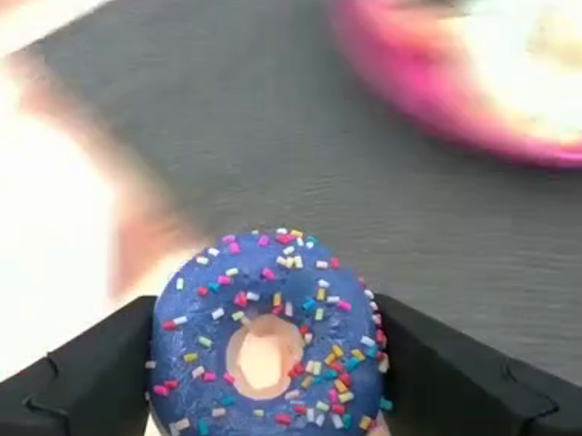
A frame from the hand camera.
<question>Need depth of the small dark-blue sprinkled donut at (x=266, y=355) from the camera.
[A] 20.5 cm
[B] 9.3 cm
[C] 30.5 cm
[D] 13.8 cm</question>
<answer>[B]</answer>
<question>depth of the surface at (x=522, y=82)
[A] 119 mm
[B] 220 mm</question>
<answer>[B]</answer>
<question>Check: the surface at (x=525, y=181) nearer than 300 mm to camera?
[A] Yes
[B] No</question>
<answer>[A]</answer>
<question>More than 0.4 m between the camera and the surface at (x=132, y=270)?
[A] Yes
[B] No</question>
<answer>[B]</answer>
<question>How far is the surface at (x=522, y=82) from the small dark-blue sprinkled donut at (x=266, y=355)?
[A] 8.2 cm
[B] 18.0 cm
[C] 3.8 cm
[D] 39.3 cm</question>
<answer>[B]</answer>
